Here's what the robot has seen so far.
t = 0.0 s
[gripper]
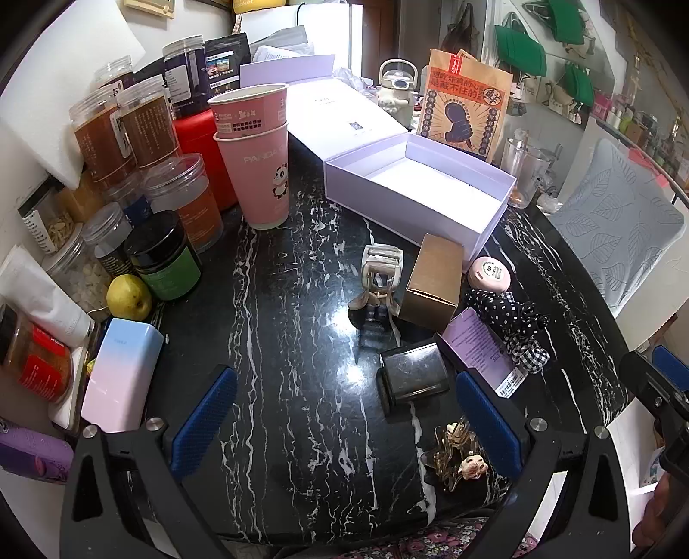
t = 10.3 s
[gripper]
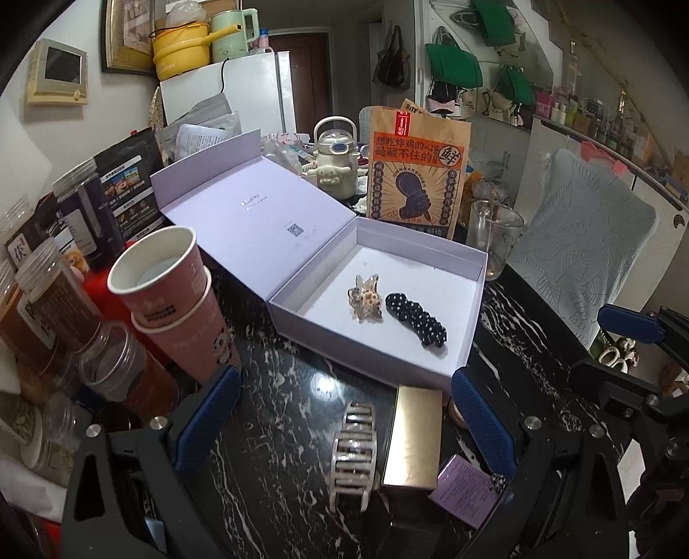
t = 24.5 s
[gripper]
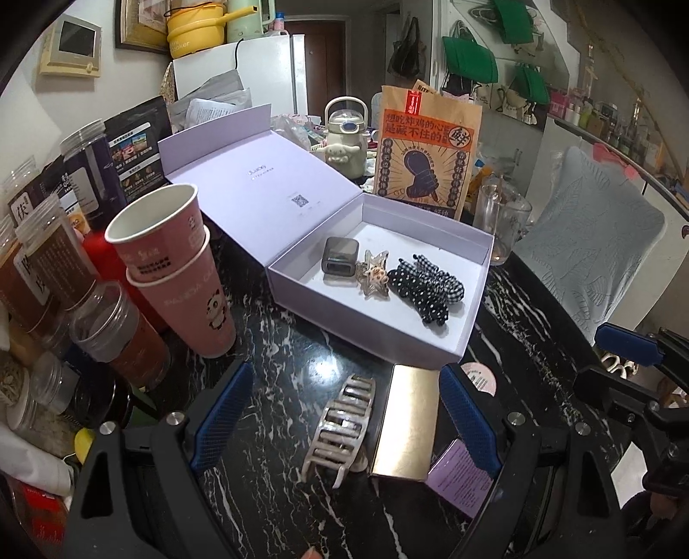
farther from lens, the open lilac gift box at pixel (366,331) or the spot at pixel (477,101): the spot at pixel (477,101)
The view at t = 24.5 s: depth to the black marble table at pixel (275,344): 28.4 cm
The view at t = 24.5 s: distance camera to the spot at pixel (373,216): 43.0 cm
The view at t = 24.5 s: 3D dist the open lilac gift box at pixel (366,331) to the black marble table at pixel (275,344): 10.4 cm
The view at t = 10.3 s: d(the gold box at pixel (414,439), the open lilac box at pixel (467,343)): 12.3 cm
